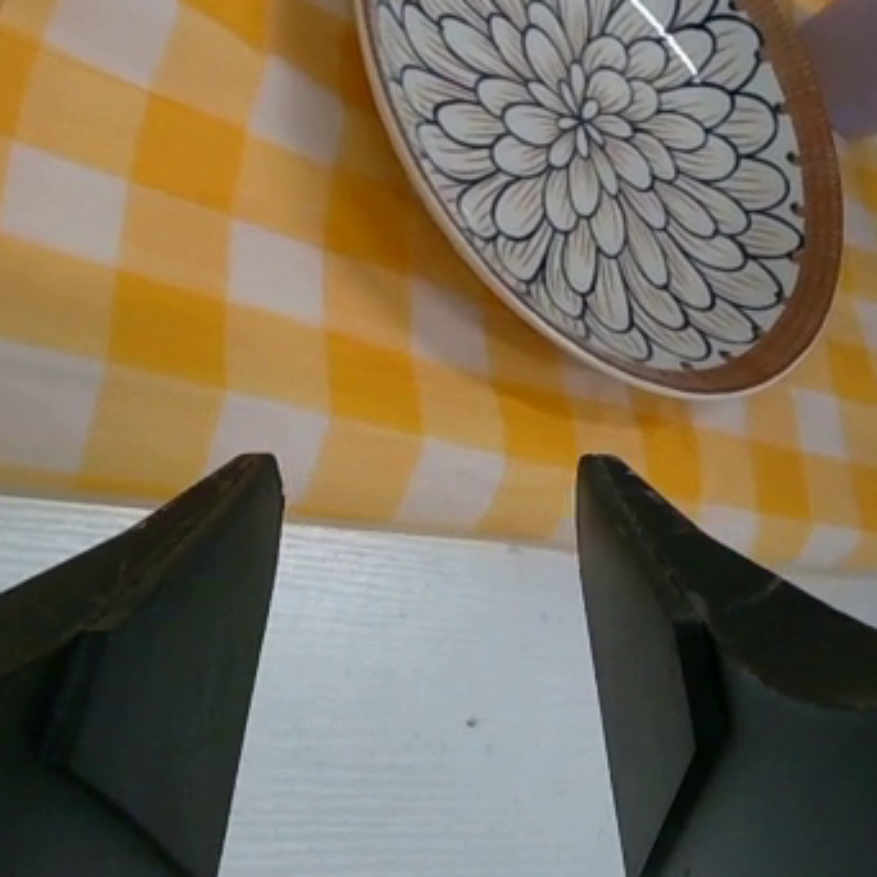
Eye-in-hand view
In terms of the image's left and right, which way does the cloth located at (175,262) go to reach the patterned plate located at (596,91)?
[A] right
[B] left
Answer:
A
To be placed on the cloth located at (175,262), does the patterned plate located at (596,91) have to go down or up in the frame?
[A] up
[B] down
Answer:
B
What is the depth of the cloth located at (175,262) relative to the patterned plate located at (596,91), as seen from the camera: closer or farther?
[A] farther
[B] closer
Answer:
B
